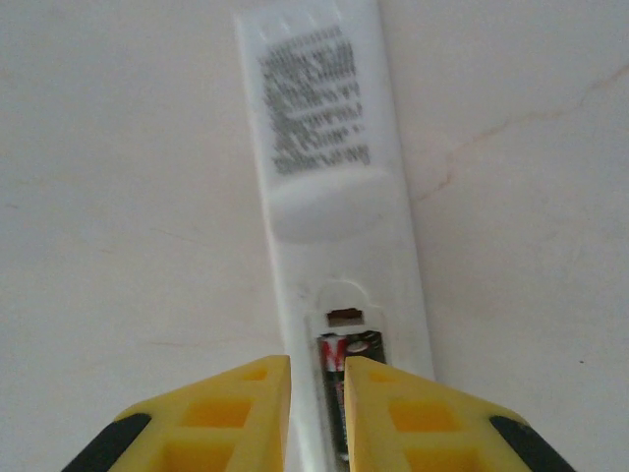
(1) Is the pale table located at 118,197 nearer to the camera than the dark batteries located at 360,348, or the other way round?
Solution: the dark batteries
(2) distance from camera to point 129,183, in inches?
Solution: 6.4 inches
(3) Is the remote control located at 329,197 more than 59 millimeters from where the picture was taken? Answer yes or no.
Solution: yes
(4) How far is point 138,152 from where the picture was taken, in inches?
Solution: 6.4 inches
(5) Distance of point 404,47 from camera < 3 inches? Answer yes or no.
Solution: no
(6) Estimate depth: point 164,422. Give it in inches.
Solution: 2.4 inches
